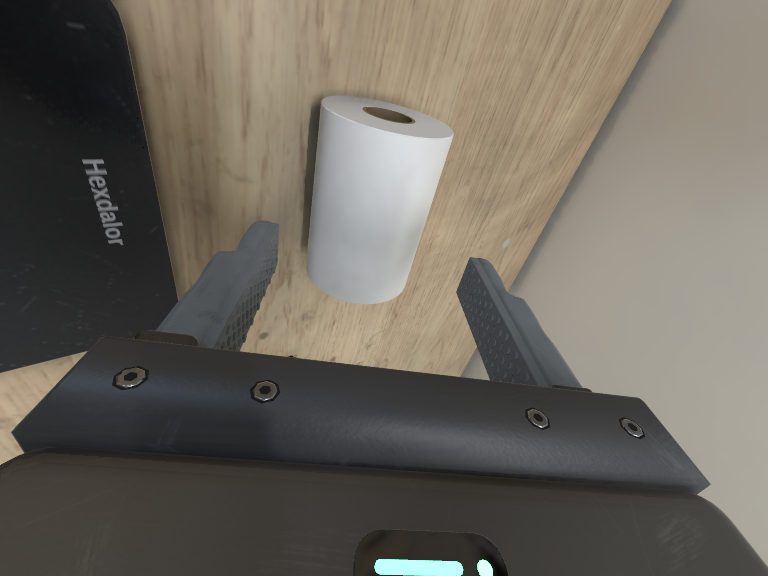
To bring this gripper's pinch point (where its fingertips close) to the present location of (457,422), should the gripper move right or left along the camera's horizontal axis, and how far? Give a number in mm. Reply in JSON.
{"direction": "right", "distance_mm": 17}

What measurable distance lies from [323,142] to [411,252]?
8.0 centimetres

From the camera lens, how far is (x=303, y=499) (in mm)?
44

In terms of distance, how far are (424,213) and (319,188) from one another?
0.198 ft

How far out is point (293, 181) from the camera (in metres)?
0.21

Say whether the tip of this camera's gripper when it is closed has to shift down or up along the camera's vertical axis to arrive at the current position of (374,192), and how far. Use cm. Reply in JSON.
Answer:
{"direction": "up", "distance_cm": 3.6}

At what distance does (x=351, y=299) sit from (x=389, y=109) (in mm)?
113

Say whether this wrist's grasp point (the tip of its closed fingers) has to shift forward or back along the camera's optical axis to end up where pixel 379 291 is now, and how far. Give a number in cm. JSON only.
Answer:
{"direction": "forward", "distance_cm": 6.2}

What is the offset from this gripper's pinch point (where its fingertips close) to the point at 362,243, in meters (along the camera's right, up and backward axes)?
(-0.008, 0.012, -0.038)

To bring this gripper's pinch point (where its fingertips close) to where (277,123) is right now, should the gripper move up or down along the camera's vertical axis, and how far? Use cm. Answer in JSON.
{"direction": "up", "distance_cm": 7.8}

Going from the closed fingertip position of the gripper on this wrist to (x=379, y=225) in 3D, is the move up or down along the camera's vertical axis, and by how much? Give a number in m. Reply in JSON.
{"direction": "up", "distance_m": 0.021}

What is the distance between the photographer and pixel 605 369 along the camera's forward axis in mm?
462

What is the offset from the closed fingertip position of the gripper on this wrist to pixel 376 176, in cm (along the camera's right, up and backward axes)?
(0.1, 4.2, -1.4)

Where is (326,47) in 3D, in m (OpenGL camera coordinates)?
(-0.030, 0.125, -0.178)

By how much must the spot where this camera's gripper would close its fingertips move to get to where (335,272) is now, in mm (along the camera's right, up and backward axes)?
(-25, -3, -53)

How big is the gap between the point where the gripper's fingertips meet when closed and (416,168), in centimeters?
5.3

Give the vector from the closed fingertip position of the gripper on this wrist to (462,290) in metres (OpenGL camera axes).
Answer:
(0.040, -0.014, -0.003)

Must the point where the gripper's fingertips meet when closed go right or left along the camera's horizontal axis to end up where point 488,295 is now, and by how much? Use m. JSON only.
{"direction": "right", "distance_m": 0.044}

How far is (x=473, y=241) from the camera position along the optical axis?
15.14 inches

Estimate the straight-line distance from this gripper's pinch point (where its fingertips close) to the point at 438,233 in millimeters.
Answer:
198
